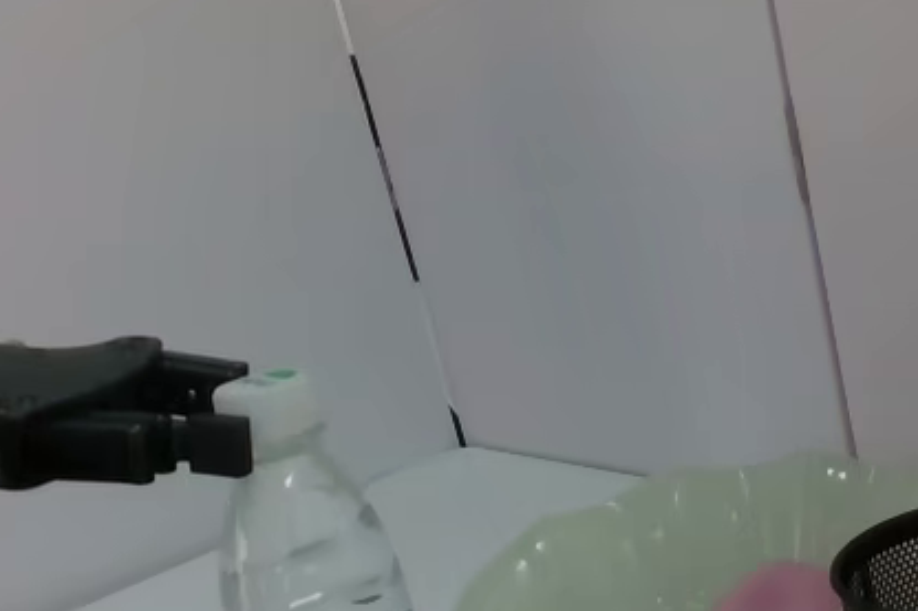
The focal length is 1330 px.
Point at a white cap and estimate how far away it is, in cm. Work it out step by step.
Pixel: (276, 400)
Edges: (256, 376), (277, 441)
Size in the image = sqrt((277 - 256)^2 + (441 - 376)^2) = 68 px
Real size: about 2.2 cm
Distance = focal length * real size / size in the image = 1330 * 2.2 / 68 = 43.0 cm
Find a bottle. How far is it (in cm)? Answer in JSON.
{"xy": [312, 574], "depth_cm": 41.0}
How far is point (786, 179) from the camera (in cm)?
63.7
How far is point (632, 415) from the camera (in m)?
0.815
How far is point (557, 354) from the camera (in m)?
0.856
